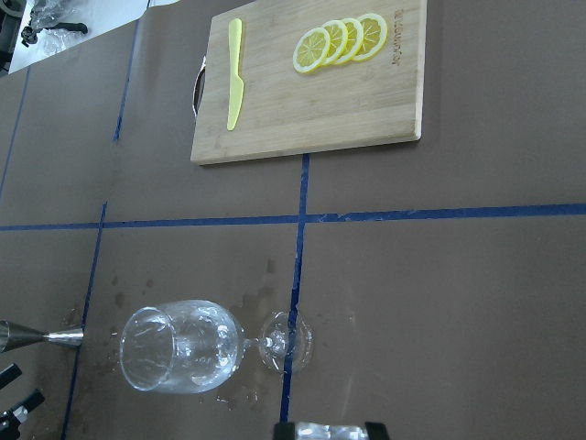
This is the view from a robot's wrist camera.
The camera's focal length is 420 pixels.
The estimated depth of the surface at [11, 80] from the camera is 105.8 centimetres.
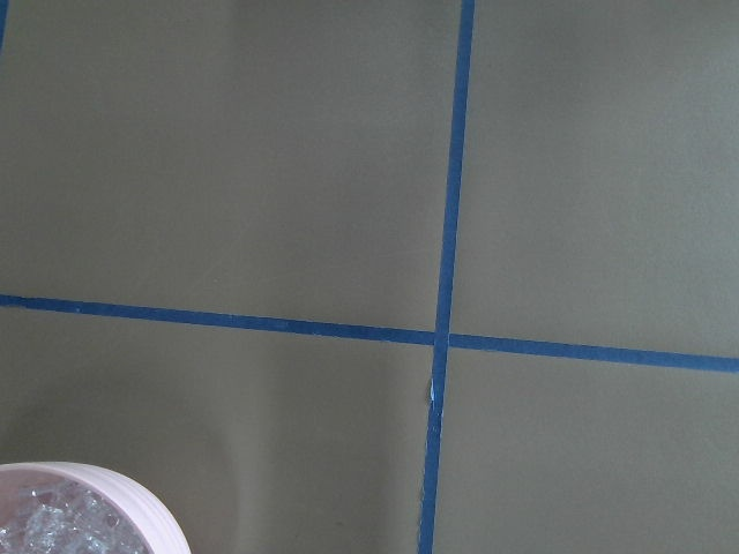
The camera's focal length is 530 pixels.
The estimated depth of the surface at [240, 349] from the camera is 41.0 centimetres.
